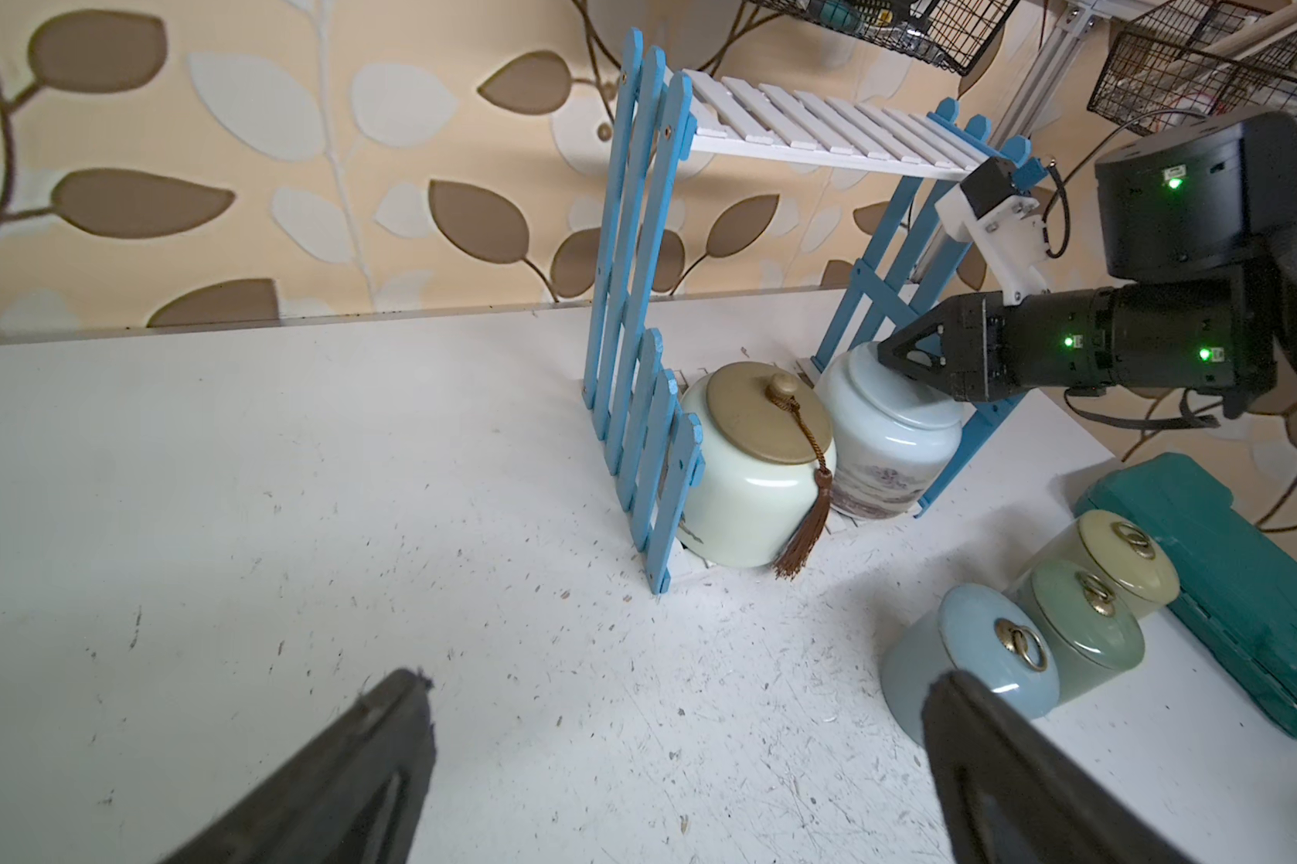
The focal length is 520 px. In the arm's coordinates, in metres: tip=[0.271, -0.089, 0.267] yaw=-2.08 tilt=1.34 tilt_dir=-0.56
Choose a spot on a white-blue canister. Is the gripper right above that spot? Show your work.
White-blue canister: at (890, 440)
Spot straight below the gripper: below the picture
Gap right in the picture ~ 0.196 m
Gap up in the picture ~ 0.246 m
Picture right, in the arm's axes = (cos(yaw), sin(yaw)) = (cos(-2.08), sin(-2.08)) = (-0.487, -0.873)
Picture up, in the arm's axes = (-sin(yaw), cos(yaw)) = (0.873, -0.487)
Move = gap right * picture right + gap up * picture up = 0.196 * (-0.487, -0.873) + 0.246 * (0.873, -0.487) = (0.119, -0.291) m
New position = tip + move = (0.271, -0.089) + (0.119, -0.291) = (0.390, -0.380) m
Length of the move = sqrt(0.119**2 + (-0.291)**2) = 0.314 m
Lined up (within 0.02 m)? 0.314 >= 0.02, so no
